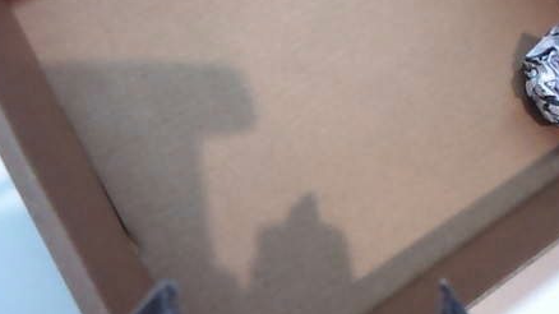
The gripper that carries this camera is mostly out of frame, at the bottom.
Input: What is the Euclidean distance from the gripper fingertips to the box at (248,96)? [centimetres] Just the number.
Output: 13.9
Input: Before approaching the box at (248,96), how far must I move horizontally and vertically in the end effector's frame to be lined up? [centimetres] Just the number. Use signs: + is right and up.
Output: [-3.7, -3.7]
